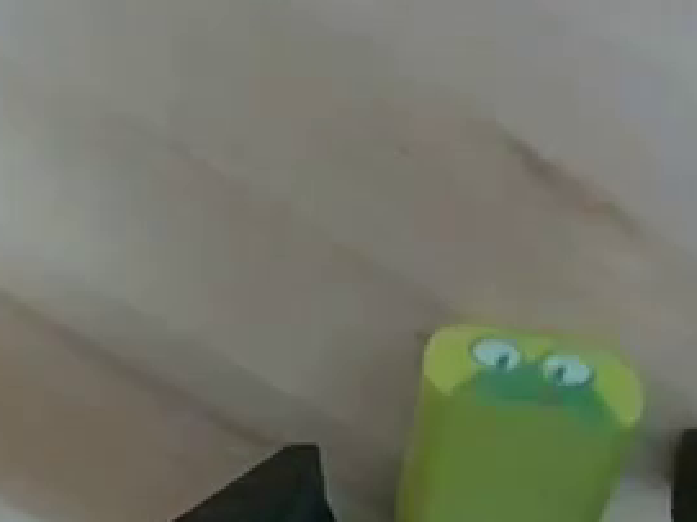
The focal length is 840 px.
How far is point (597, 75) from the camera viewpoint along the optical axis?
0.082 metres

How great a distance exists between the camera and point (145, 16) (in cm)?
8.9

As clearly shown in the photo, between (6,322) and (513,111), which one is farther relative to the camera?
(6,322)

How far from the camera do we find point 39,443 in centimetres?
12.0

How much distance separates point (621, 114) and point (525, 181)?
0.039 feet

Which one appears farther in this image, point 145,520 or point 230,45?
point 145,520

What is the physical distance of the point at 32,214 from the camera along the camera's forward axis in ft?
0.337

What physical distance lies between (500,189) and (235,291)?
3.4 centimetres

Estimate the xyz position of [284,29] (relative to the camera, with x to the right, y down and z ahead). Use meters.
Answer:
(-0.006, -0.023, 0.087)

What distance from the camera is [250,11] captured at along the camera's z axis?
3.40 inches

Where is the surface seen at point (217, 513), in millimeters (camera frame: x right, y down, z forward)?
(-13, 25, 83)

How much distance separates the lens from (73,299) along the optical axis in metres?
0.107

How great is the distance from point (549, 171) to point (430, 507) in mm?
43

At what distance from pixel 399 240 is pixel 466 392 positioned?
0.061 ft

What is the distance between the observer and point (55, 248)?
0.342 ft

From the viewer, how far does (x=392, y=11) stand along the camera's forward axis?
0.274ft

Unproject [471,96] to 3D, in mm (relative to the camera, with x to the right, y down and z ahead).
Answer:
(13, -17, 86)

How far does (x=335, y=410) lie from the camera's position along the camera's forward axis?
0.353 feet

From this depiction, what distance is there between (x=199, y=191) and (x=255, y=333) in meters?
0.019

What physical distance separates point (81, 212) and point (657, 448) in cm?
7.6
